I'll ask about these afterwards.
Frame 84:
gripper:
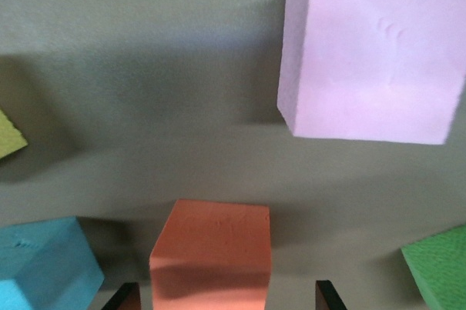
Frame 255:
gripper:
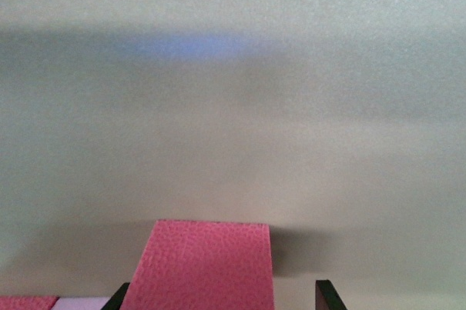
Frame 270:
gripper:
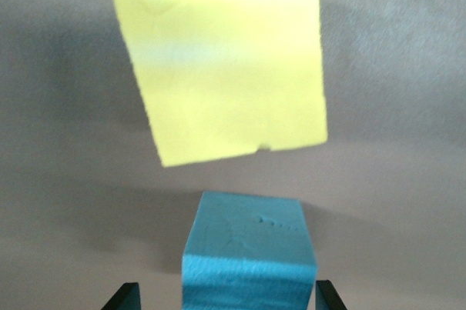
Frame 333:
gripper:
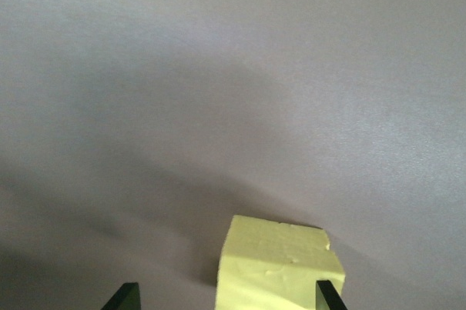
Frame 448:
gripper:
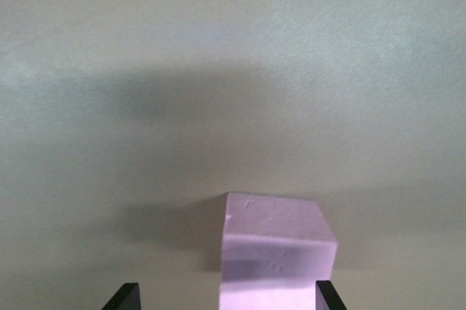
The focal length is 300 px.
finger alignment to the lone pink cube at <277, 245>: 2.7 centimetres right, 2.1 centimetres up
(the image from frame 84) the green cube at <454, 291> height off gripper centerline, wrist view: 0.8 centimetres down
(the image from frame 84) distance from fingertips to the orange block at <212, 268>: 2.3 centimetres
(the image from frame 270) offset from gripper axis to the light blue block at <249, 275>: 1.1 centimetres right, 1.9 centimetres up
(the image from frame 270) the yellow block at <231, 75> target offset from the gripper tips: 0.2 centimetres right, 11.1 centimetres up, 0.2 centimetres back
